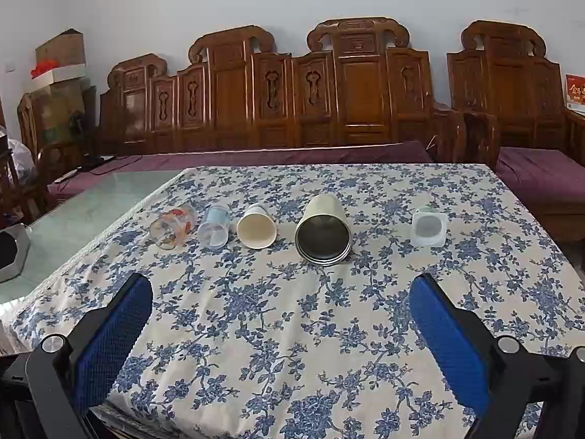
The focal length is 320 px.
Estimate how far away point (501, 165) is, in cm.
98.9
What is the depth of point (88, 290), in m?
0.47
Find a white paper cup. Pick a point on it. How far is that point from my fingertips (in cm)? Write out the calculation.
Where the fingertips would meet: pixel (283, 276), depth ≈ 12.9 cm
White paper cup: pixel (255, 229), depth ≈ 56.6 cm
Forward = object depth − fingertip depth = 56.6 − 12.9 = 43.7 cm
Right of the fingertips ≈ -4.7 cm
Down from the fingertips ≈ 3.5 cm
Straight-line distance = √(forward² + right² + down²) = √(43.7² + (-4.7)² + 3.5²) = 44.1 cm
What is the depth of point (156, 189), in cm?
91.4
